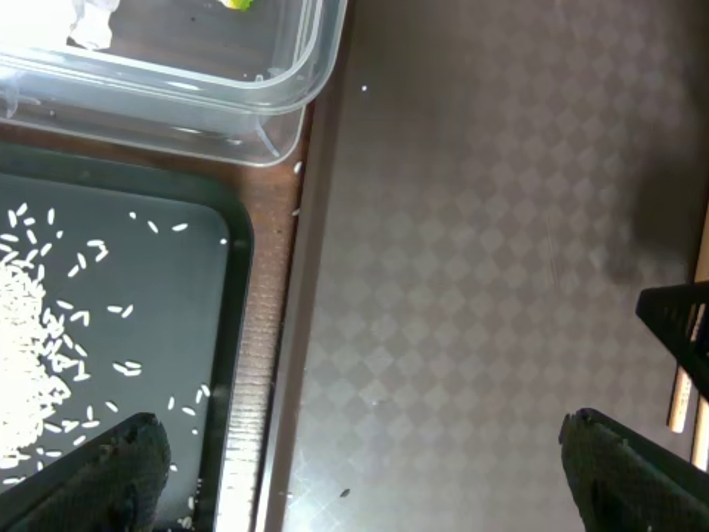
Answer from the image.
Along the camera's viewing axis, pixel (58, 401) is 21.7 cm out.
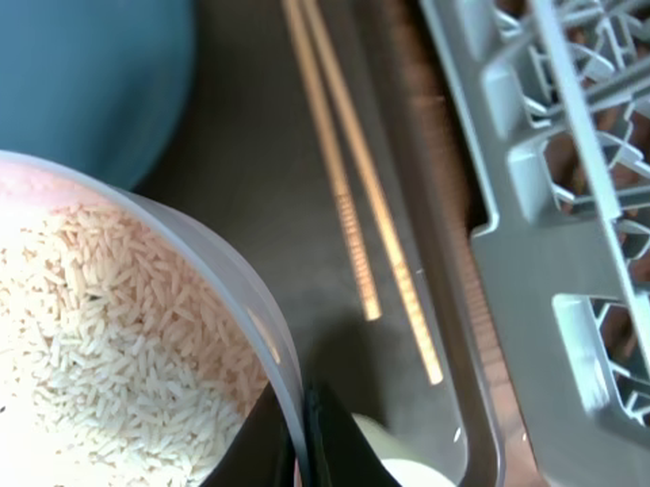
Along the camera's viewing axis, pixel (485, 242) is 25.2 cm out.
